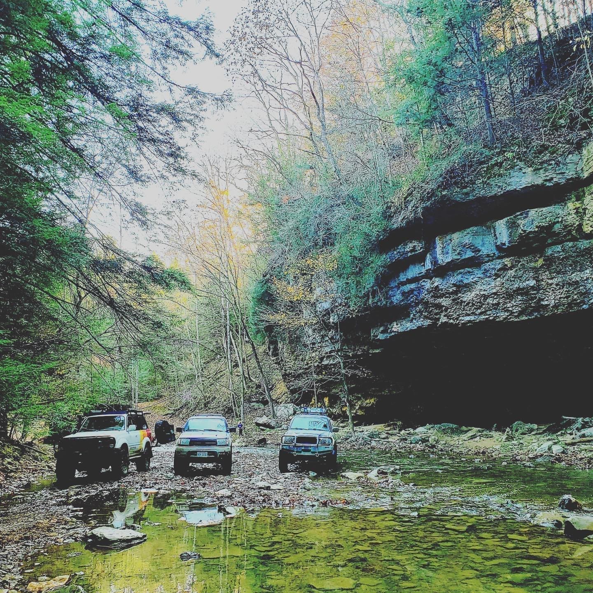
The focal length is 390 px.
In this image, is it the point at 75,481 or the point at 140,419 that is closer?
the point at 75,481

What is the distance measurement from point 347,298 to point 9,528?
55.3 feet

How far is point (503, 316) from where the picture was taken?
49.6 feet

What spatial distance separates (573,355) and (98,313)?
16.4 metres

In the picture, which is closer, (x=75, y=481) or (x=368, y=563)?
(x=368, y=563)

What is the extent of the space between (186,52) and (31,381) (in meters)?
7.30

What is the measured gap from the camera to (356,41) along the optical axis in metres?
21.1

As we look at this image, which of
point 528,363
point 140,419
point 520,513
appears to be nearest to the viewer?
point 520,513

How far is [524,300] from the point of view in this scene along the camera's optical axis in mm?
14609

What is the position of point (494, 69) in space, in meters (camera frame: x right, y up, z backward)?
(7.82, 8.98, -15.59)

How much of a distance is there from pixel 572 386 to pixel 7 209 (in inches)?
756

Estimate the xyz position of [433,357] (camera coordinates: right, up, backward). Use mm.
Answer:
(6461, -2875, -18656)

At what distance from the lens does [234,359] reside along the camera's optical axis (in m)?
34.2

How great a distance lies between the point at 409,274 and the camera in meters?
18.1

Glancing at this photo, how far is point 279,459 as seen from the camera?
11445 millimetres

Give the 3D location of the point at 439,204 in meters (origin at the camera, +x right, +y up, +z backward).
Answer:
(5.75, 3.73, -15.88)

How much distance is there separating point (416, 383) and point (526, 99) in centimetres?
1338

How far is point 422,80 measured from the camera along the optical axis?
48.6ft

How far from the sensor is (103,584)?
4.01 m

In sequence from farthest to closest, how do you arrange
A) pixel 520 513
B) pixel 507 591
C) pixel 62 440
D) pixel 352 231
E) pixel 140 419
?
pixel 352 231 → pixel 140 419 → pixel 62 440 → pixel 520 513 → pixel 507 591

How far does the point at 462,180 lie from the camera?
15500 mm

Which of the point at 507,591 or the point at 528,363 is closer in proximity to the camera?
the point at 507,591

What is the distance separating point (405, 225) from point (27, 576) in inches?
641
